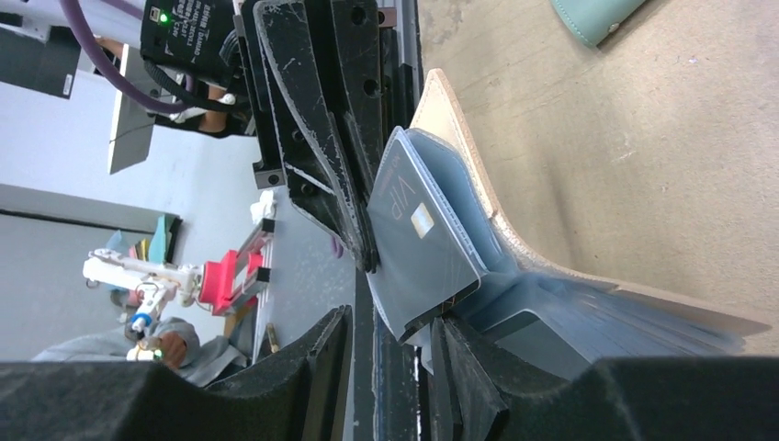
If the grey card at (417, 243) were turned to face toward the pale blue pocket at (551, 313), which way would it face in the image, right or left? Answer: right
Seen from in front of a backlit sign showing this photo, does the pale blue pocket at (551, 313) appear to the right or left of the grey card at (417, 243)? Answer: right
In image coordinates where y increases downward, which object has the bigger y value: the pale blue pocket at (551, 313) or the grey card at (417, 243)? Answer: the pale blue pocket
